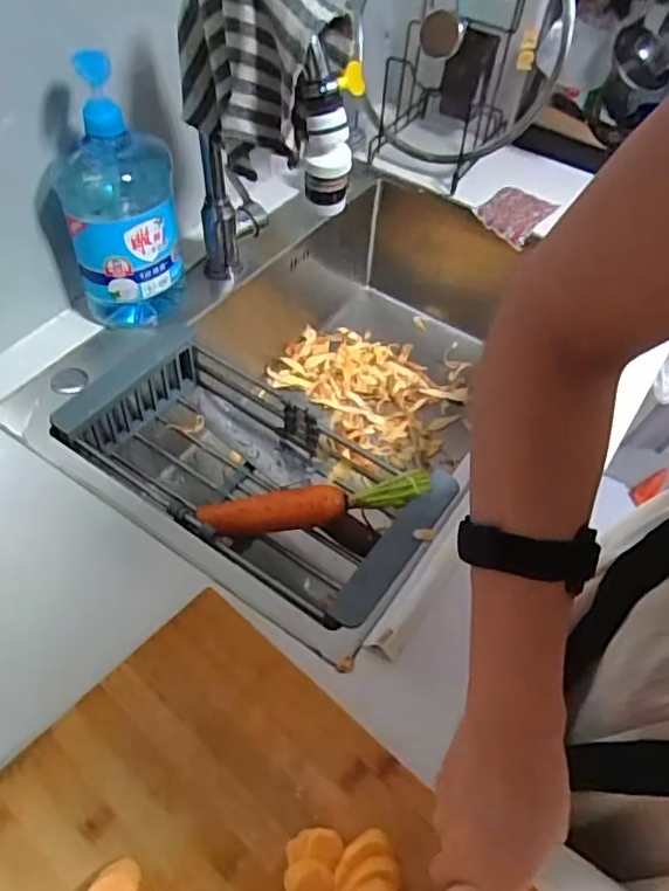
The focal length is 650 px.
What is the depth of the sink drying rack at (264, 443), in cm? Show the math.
Endpoints: (111, 367), (408, 563)
Real span ≈ 37.2 cm
Apparent span = sqrt((408 - 111)^2 + (563 - 367)^2) = 356 px
Distance from the camera = focal length * real span / apparent span = 650 * 37.2 / 356 = 67.9 cm
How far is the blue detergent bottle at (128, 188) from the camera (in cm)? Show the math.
Endpoints: (99, 50), (132, 328)
Real span ≈ 28.5 cm
Apparent span = sqrt((132 - 99)^2 + (328 - 50)^2) = 280 px
Distance from the camera = focal length * real span / apparent span = 650 * 28.5 / 280 = 66.2 cm
